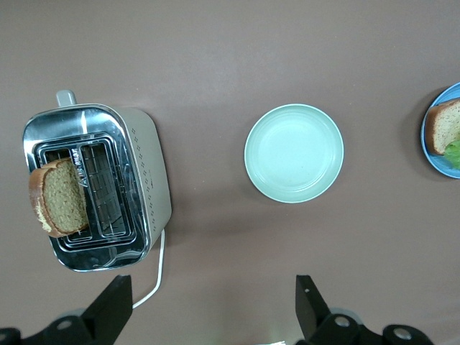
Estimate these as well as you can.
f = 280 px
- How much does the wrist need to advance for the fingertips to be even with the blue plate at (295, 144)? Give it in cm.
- Approx. 41.4 centimeters.
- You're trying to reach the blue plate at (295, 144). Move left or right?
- Right.
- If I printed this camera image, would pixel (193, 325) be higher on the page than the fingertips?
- No.
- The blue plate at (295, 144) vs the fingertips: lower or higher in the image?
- Higher.
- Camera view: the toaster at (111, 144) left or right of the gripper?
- Left.
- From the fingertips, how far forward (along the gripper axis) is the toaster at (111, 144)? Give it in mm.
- Approx. 236 millimeters.
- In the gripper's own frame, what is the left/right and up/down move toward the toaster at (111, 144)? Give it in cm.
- 16.1 centimeters to the left, then 8.6 centimeters up.
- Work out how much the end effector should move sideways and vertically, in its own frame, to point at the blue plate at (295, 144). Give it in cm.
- 13.7 centimeters to the right, then 9.0 centimeters up.
